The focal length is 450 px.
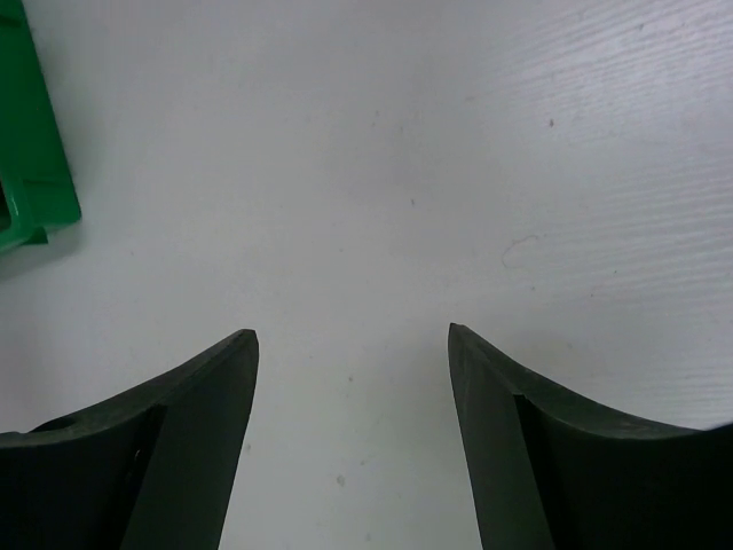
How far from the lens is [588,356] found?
24.3 cm

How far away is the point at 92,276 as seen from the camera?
43.4 cm

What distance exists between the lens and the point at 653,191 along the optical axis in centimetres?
21.9

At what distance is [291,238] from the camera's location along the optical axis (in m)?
0.32

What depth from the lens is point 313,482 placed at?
13.68 inches

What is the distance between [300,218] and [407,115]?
0.329 feet

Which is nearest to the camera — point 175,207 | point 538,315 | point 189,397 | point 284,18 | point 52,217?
point 189,397

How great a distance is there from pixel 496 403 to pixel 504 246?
17.5 centimetres

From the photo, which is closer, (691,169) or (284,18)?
(691,169)

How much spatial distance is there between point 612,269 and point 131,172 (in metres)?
0.37

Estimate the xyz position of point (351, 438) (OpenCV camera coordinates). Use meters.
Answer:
(-0.013, 0.115, 0.325)

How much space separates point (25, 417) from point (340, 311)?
0.48 metres

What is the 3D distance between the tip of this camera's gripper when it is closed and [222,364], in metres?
0.05

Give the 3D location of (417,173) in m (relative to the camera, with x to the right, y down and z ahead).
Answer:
(0.029, -0.063, 0.272)

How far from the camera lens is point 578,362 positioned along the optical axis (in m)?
0.25

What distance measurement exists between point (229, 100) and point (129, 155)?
0.12 m

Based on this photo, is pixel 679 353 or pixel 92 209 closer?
pixel 679 353

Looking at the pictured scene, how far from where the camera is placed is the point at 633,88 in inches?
8.51

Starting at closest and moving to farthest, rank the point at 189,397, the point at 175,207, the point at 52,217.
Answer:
the point at 189,397 < the point at 175,207 < the point at 52,217

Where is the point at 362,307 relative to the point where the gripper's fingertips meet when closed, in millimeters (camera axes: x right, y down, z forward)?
(1, 0, 154)

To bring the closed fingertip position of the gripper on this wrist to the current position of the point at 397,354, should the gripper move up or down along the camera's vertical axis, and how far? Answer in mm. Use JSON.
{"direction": "down", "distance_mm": 31}

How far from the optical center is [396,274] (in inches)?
11.35

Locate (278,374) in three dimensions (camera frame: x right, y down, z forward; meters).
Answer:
(-0.069, 0.073, 0.345)

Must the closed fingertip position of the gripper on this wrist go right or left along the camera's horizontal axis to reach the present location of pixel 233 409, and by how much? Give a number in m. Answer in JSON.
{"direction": "left", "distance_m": 0.031}

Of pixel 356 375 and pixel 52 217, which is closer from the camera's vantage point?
pixel 356 375

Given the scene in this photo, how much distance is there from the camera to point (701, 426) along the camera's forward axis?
0.737ft

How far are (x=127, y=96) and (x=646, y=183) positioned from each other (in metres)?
0.39
